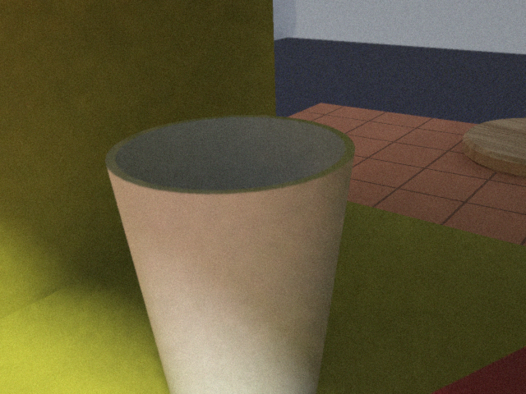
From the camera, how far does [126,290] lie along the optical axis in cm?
30.5

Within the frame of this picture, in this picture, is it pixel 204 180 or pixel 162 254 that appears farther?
pixel 204 180

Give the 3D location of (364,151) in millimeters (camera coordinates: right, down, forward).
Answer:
(79, -36, 499)

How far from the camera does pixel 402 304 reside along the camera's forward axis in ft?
0.93

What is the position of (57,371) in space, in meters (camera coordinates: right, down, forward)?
(-0.080, 0.068, 0.249)

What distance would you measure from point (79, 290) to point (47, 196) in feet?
0.16

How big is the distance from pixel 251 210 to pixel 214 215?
1.0 cm

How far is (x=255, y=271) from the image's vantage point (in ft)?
0.60

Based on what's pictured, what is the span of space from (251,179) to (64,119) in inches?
3.94

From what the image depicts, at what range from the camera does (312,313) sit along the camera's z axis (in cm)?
20.3

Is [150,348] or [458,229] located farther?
[458,229]

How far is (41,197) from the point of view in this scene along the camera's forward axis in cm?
28.8

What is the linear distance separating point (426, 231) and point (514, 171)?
0.12 metres

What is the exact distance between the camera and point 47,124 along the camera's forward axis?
0.926ft

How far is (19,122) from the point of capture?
271 millimetres

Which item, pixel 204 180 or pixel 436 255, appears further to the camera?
pixel 436 255

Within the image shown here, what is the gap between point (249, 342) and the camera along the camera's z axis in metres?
0.20
